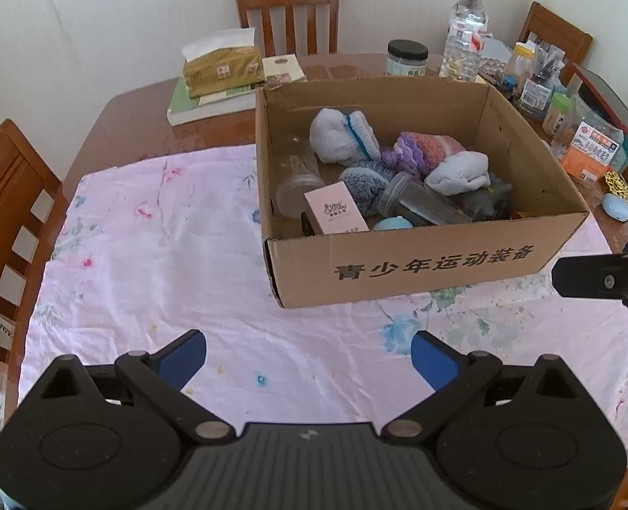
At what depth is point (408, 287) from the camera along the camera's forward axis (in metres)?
0.283

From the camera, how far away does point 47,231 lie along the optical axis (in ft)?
1.171

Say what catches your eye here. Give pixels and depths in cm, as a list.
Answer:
- pink floral cloth (159,241): 33.6 cm
- open cardboard box (422,264): 25.0 cm
- pink carton (333,213): 27.3 cm

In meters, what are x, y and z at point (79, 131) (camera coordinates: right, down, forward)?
(-1.161, -0.617, 1.225)

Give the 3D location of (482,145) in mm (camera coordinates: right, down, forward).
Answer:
(229, -148, 383)

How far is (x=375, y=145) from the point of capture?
36.4 centimetres

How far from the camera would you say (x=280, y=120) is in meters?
0.360

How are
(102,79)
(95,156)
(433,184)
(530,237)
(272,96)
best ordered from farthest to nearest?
(102,79)
(95,156)
(272,96)
(433,184)
(530,237)

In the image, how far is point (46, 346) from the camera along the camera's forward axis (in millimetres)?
263

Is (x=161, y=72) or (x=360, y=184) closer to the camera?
(x=360, y=184)

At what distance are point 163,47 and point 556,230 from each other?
55.31 inches

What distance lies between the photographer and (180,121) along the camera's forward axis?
46.5 cm

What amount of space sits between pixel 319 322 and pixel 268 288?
5.9 cm

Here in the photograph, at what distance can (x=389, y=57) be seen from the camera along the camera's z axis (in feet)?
1.572

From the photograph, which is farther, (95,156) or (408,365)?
(95,156)

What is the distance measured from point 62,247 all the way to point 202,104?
301mm

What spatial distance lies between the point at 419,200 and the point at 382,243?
11.0 centimetres

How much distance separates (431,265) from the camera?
9.93 inches
